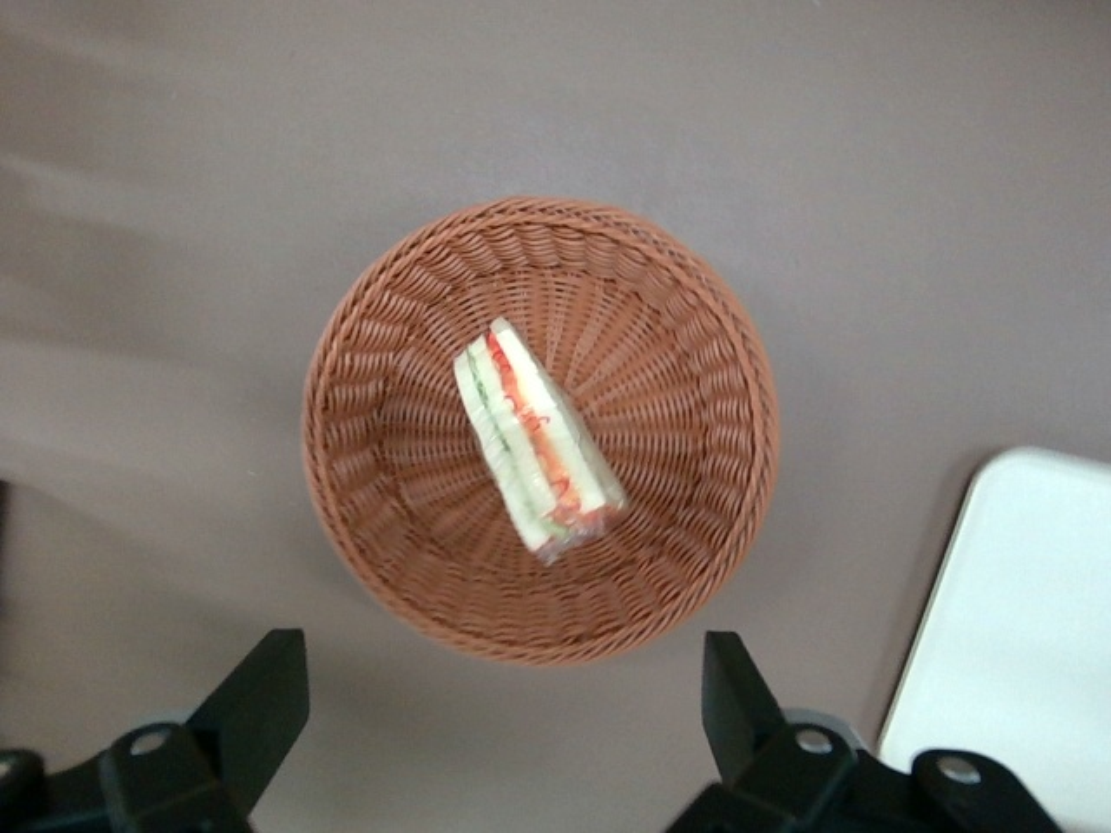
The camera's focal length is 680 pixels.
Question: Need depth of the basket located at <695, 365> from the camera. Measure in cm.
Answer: Around 44.0cm

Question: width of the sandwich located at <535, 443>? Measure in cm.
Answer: Around 5.6cm

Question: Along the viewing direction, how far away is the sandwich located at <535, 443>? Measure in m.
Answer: Around 0.366m

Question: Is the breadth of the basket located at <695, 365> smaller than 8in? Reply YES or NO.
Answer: NO

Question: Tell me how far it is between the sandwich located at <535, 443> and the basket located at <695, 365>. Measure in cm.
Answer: Around 13.5cm

